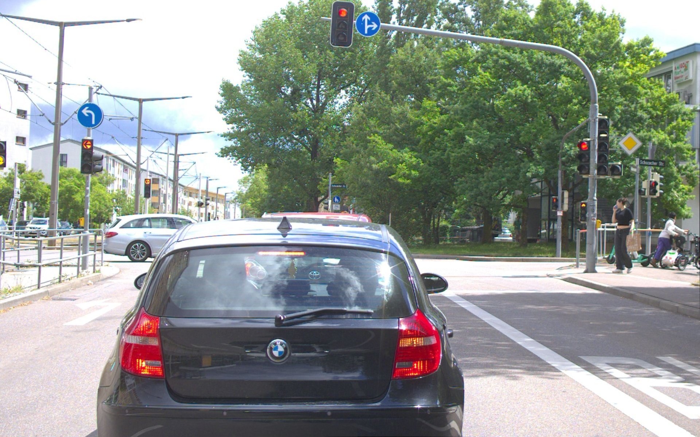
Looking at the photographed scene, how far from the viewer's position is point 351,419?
530 centimetres

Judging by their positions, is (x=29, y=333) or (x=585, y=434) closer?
(x=585, y=434)

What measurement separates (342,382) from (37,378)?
6.11 metres

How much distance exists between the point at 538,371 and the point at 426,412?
6.51 m

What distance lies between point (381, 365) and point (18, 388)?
5.70 m

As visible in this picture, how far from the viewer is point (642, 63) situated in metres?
58.5

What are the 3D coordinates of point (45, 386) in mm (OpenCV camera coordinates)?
(-2502, 1425, 10350)

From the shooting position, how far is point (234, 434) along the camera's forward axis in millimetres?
5242

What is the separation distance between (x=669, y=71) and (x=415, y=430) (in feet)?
212

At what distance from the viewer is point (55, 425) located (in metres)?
8.51

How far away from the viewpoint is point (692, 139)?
187ft

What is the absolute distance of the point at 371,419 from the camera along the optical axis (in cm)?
535

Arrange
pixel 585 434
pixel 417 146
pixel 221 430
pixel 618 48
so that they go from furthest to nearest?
1. pixel 417 146
2. pixel 618 48
3. pixel 585 434
4. pixel 221 430

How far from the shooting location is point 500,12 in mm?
69291

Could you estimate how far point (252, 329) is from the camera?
17.3ft

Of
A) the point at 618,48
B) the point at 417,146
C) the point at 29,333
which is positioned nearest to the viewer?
the point at 29,333

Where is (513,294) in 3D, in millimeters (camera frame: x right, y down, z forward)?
(3015, 1453, 22638)

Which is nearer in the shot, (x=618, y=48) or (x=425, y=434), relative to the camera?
(x=425, y=434)

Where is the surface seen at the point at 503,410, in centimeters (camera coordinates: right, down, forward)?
(118, 148, 946)

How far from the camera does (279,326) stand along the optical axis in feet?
17.6

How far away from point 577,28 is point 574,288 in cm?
3529

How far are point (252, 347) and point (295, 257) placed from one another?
16.6 inches
